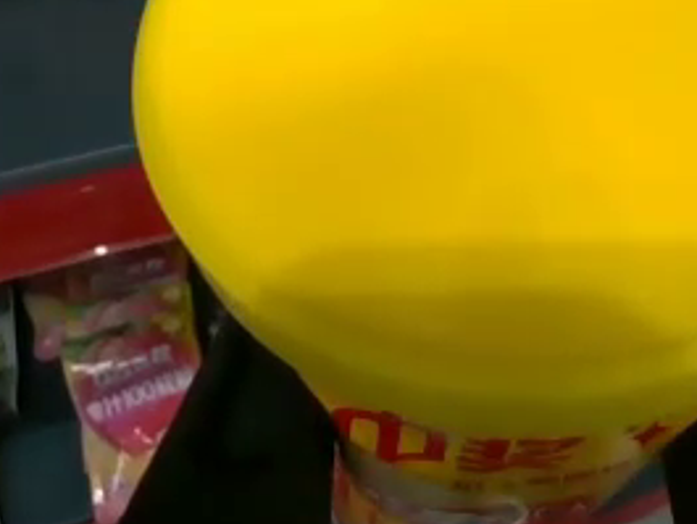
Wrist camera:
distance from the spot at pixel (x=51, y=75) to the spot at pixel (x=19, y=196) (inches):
3.0
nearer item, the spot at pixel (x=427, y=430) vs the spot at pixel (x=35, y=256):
spot at pixel (x=427, y=430)
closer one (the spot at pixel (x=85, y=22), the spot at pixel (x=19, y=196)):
spot at pixel (x=19, y=196)
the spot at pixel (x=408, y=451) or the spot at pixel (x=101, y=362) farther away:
spot at pixel (x=101, y=362)
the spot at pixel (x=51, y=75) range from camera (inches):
17.2
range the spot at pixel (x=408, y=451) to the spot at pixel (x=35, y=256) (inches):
14.2
